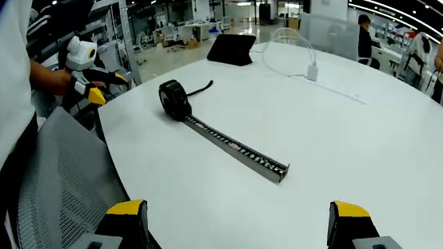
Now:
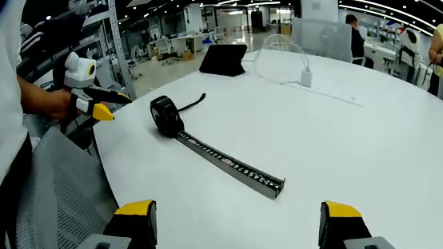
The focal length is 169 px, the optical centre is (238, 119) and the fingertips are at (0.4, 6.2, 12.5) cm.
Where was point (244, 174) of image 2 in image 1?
[250, 158]
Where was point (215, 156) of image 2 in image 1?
[222, 140]
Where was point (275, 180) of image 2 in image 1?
[280, 165]
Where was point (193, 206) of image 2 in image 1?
[199, 188]
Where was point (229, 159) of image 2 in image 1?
[236, 143]
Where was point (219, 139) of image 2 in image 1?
[226, 124]
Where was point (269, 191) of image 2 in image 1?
[274, 176]
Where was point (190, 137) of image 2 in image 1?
[198, 121]
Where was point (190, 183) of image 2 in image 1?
[196, 166]
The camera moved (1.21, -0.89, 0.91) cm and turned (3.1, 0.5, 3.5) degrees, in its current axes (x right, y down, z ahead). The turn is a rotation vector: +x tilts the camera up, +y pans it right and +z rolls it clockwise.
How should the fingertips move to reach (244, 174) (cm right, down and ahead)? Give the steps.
Match in image 1: (250, 158)
Lens distortion: small
Without the rotation = (250, 158) rotated by (-3.1, -0.5, -3.5) degrees = (251, 167)
Parallax in x = 251 − 244 = 7 px, too small to triangulate
Depth by eye ≈ 24.8 cm
Right of the camera ≈ 0.9 cm
Down from the camera ≈ 8.4 cm
Offset = (right, down, depth) − fingertips = (0.9, 8.4, 24.8) − (0.4, 6.2, 12.5) = (0.5, 2.2, 12.3) cm
Between the fingers? no
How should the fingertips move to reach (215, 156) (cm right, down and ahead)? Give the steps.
Match in image 1: (222, 140)
Lens distortion: small
Without the rotation = (222, 140) rotated by (-3.1, -0.5, -3.5) degrees = (222, 150)
Parallax in x = 222 − 215 = 7 px, too small to triangulate
Depth by eye ≈ 29.2 cm
Right of the camera ≈ -4.1 cm
Down from the camera ≈ 6.5 cm
Offset = (right, down, depth) − fingertips = (-4.1, 6.5, 29.2) − (0.4, 6.2, 12.5) = (-4.5, 0.3, 16.7) cm
Between the fingers? no
